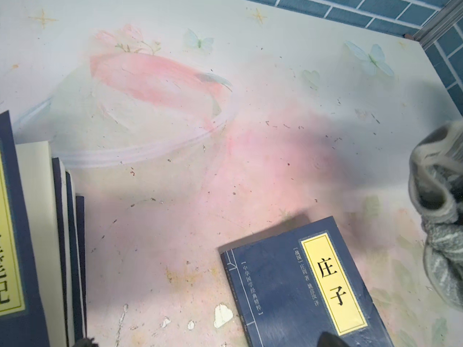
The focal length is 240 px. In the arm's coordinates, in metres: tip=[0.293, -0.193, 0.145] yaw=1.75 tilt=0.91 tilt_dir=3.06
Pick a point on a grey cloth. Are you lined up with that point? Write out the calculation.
Grey cloth: at (460, 154)
Where the gripper would land if it went straight down: (159, 324)
Error right in the image ≈ 0.193 m
Error up in the image ≈ 0.110 m
Image right, in the arm's axes = (cos(yaw), sin(yaw)) = (cos(1.75), sin(1.75)) = (-0.178, 0.984)
Image up, in the arm's axes = (-sin(yaw), cos(yaw)) = (-0.984, -0.178)
Move = error right × image right + error up × image up = 0.193 × (-0.178, 0.984) + 0.110 × (-0.984, -0.178) = (-0.143, 0.170) m
Target = tip + move = (0.293, -0.193) + (-0.143, 0.170) = (0.150, -0.023) m
Length of the move = √((-0.143)² + 0.170²) = 0.222 m
Lined up (within 0.02 m)? 0.222 ≥ 0.02, so no
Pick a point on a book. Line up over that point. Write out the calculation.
Book: at (301, 294)
Where the gripper would land if it went straight down: (159, 324)
Error right in the image ≈ 0.132 m
Error up in the image ≈ 0.024 m
Image right, in the arm's axes = (cos(yaw), sin(yaw)) = (cos(1.75), sin(1.75)) = (-0.178, 0.984)
Image up, in the arm's axes = (-sin(yaw), cos(yaw)) = (-0.984, -0.178)
Move = error right × image right + error up × image up = 0.132 × (-0.178, 0.984) + 0.024 × (-0.984, -0.178) = (-0.047, 0.126) m
Target = tip + move = (0.293, -0.193) + (-0.047, 0.126) = (0.246, -0.067) m
Length of the move = √((-0.047)² + 0.126²) = 0.134 m
Lined up before the move (within 0.02 m)? 0.134 ≥ 0.02, so no
